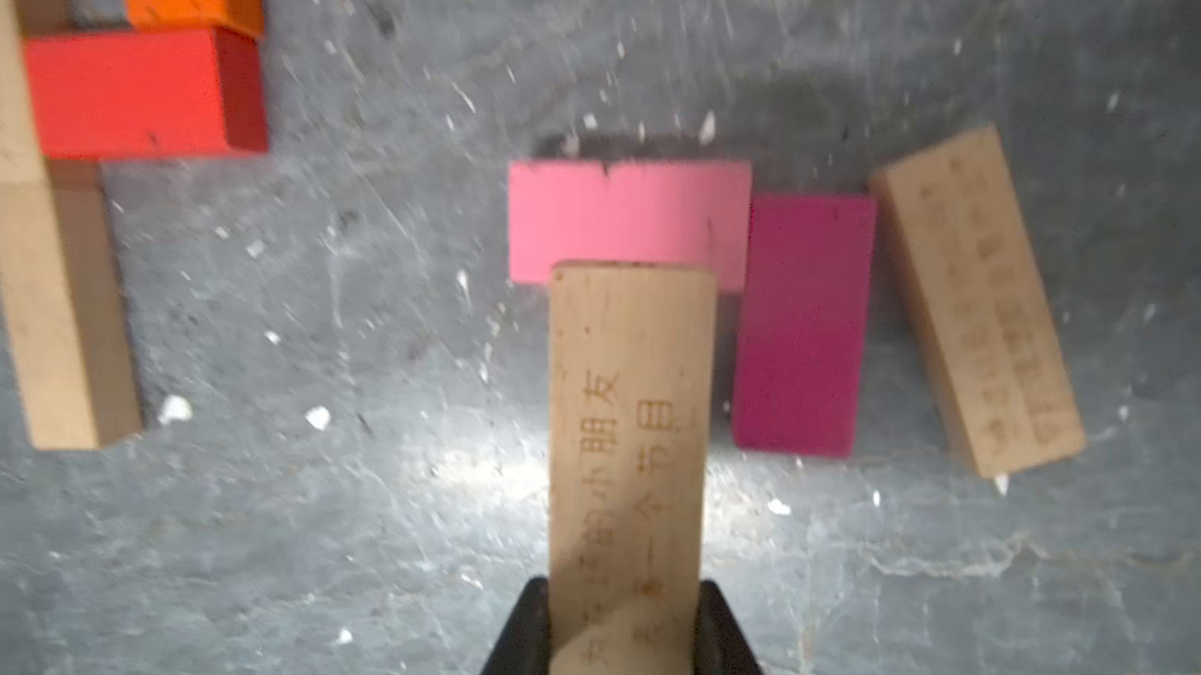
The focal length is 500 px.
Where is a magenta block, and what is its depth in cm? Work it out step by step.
Location: (802, 326)
Endpoints: (790, 453), (814, 194)
Size in pixels = sqrt((814 - 790)^2 + (453 - 194)^2) = 260 px
Real size: about 6.0 cm
Depth = focal length * real size / size in pixels = 500 * 6.0 / 260 = 11.5 cm
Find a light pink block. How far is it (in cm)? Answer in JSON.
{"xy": [626, 220], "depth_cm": 12.5}
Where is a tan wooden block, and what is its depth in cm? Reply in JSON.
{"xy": [626, 487], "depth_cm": 7.7}
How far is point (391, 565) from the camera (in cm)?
16.4
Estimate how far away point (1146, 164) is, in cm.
12.3
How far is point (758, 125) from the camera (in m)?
0.132
